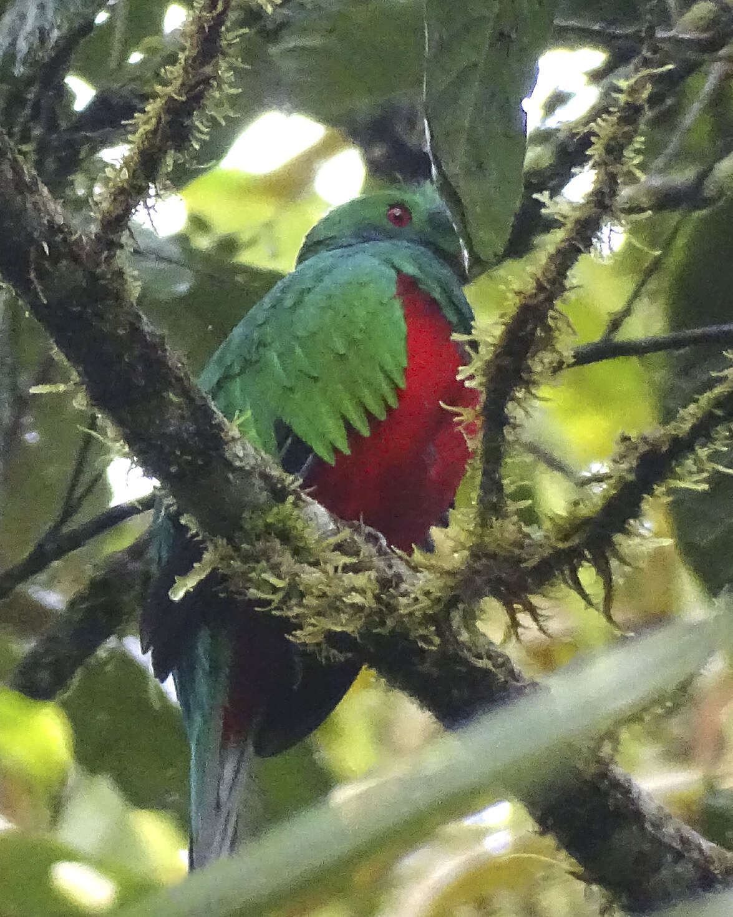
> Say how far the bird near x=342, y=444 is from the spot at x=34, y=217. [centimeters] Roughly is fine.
20 centimeters.
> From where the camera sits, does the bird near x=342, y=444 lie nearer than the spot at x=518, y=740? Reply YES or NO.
NO.
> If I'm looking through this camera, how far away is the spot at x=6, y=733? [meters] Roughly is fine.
0.60 meters.
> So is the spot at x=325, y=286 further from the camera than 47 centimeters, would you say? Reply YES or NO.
YES.
